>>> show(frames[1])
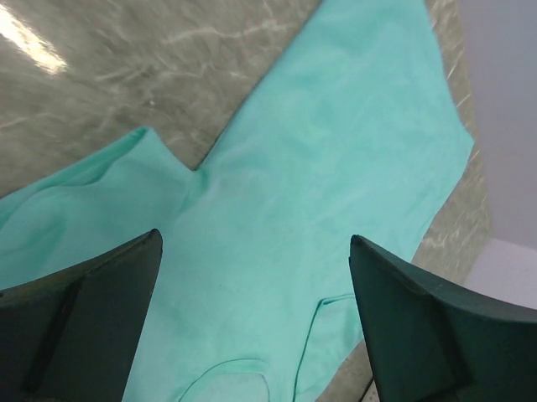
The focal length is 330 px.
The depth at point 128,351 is 11.5cm.
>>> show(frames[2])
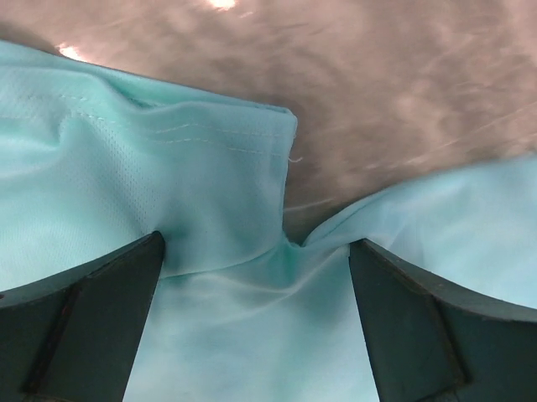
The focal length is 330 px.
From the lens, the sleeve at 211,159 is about 13.0cm away.
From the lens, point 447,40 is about 12.3cm away.
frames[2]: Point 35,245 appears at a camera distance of 13.0cm.
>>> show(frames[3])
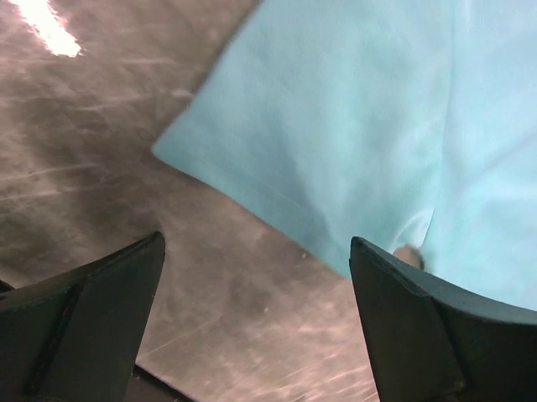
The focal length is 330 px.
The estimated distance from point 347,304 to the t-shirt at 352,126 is 13.2cm.
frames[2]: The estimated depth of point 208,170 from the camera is 13.2cm.
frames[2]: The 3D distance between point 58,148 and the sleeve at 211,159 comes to 5.5cm.
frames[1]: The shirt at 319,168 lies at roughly 37.6cm from the camera.
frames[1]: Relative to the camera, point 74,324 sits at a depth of 8.3cm.
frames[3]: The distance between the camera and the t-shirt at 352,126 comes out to 15.2cm.
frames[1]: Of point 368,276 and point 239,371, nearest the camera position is point 368,276.
